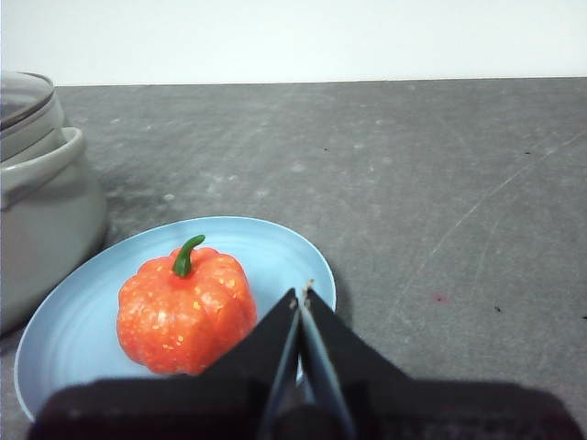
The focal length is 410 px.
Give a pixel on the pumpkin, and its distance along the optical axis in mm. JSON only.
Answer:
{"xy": [185, 313], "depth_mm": 222}

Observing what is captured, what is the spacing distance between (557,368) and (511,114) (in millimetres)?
403

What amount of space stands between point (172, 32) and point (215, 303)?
71.1 cm

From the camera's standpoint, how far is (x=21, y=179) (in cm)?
24.3

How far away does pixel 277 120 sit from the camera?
61.3 centimetres

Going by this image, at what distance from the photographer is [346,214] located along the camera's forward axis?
1.276ft

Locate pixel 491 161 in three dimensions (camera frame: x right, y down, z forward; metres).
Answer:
(0.204, -0.061, 0.445)

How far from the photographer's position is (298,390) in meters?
0.168

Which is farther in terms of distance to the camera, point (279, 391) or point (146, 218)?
point (146, 218)

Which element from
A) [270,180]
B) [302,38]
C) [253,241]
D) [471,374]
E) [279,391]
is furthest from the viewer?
[302,38]

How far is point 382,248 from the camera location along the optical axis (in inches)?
13.42

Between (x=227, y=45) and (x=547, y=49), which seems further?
(x=227, y=45)

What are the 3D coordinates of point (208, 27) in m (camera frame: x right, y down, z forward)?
(-0.169, -0.351, 0.760)

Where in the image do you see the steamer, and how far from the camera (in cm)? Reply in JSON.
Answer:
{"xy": [37, 203], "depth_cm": 27.2}

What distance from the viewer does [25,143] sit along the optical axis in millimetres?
268

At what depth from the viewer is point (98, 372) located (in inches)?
10.18

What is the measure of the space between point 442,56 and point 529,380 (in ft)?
1.943

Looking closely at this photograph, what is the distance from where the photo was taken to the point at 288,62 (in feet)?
2.498
